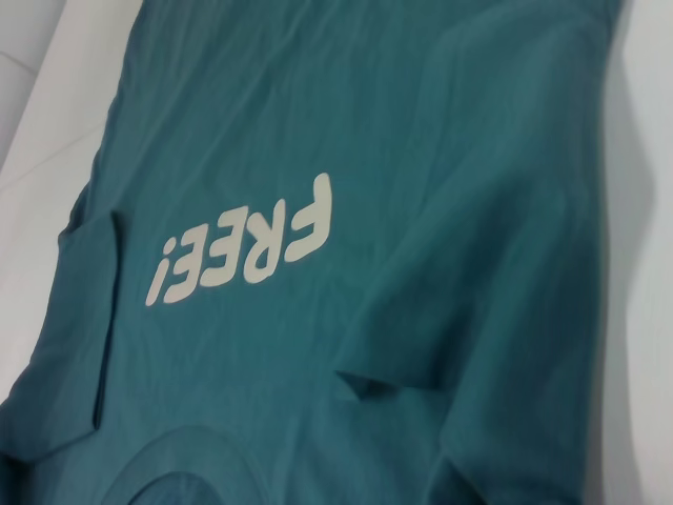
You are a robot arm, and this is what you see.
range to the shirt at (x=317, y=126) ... 38.3 cm
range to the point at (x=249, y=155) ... 42.6 cm
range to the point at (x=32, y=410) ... 49.0 cm
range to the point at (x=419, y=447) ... 24.3 cm
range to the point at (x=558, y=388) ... 21.1 cm
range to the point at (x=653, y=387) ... 20.4 cm
